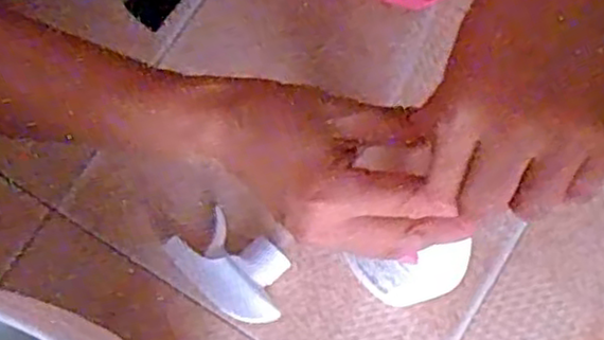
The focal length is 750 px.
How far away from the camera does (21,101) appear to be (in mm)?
552

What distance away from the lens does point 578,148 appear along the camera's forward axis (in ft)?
0.891

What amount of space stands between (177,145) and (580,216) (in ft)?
1.103

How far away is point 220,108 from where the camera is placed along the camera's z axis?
35.8cm

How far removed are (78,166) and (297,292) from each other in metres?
0.187

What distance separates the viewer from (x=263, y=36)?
596 mm

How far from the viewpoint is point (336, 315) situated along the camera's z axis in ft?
1.766

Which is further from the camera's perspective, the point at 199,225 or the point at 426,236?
the point at 199,225

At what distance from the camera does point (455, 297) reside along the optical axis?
0.541 meters

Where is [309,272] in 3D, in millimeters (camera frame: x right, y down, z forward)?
(6, 75, 542)

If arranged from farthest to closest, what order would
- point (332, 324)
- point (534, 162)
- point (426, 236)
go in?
point (332, 324)
point (426, 236)
point (534, 162)

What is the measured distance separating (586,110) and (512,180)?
36 mm

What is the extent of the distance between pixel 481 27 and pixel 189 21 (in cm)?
33.6

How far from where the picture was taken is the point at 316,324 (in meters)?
0.536

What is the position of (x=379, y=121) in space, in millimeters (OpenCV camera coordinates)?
(36, -22, 350)

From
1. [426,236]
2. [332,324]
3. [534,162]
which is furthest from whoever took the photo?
[332,324]

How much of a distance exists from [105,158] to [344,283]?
0.200 meters

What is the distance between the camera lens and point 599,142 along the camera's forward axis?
27.1cm

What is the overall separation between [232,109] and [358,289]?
231mm

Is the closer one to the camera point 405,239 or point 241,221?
point 405,239

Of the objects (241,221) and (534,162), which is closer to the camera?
(534,162)

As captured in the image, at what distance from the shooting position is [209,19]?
58.5cm

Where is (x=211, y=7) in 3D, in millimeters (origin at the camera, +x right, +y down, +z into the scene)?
(-70, -125, 585)
